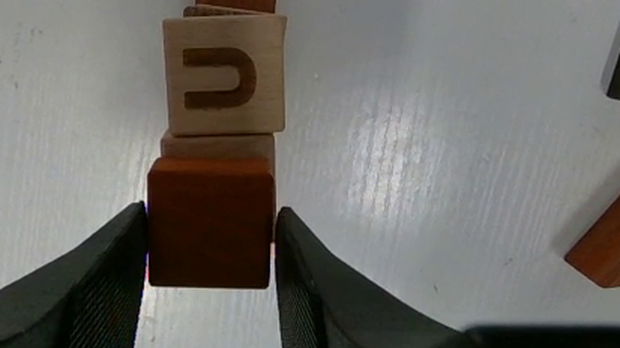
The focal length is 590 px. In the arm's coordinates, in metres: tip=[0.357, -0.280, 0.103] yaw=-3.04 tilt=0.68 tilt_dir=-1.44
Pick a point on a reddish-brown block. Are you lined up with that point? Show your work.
Reddish-brown block: pixel (209, 206)
Where the gripper would land if lowered straight down: (208, 216)
Offset right in the picture: about 0.002 m
Offset up in the picture: about 0.006 m
Picture right, in the arm's axes = (cos(yaw), sin(yaw)) = (cos(-3.04), sin(-3.04)) = (-0.995, -0.101)
Picture up, in the arm's axes = (-sin(yaw), cos(yaw)) = (0.101, -0.995)
Move = offset right * picture right + offset up * picture up = 0.002 * (-0.995, -0.101) + 0.006 * (0.101, -0.995) = (-0.001, -0.006) m
New position = tip + move = (0.357, -0.280) + (-0.001, -0.006) = (0.356, -0.286) m
Length of the move = sqrt((-0.001)^2 + (-0.006)^2) = 0.006 m
Lined up (within 0.02 m)? 0.006 < 0.02, so yes
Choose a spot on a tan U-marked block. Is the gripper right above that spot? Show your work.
Tan U-marked block: pixel (225, 59)
Where the gripper would land if lowered straight down: (208, 216)
Offset right in the picture: about 0.004 m
Offset up in the picture: about 0.040 m
Picture right, in the arm's axes = (cos(yaw), sin(yaw)) = (cos(-3.04), sin(-3.04)) = (-0.995, -0.101)
Picture up, in the arm's axes = (-sin(yaw), cos(yaw)) = (0.101, -0.995)
Move = offset right * picture right + offset up * picture up = 0.004 * (-0.995, -0.101) + 0.040 * (0.101, -0.995) = (0.000, -0.040) m
New position = tip + move = (0.357, -0.280) + (0.000, -0.040) = (0.357, -0.320) m
Length of the move = sqrt(0.000^2 + (-0.040)^2) = 0.040 m
Lined up (within 0.02 m)? 0.040 >= 0.02, so no
